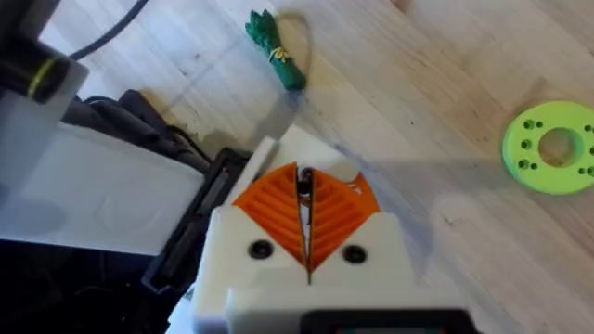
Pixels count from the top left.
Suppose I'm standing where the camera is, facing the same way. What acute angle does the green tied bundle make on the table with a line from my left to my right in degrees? approx. 62 degrees
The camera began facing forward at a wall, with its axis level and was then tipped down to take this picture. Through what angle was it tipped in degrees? approx. 77 degrees
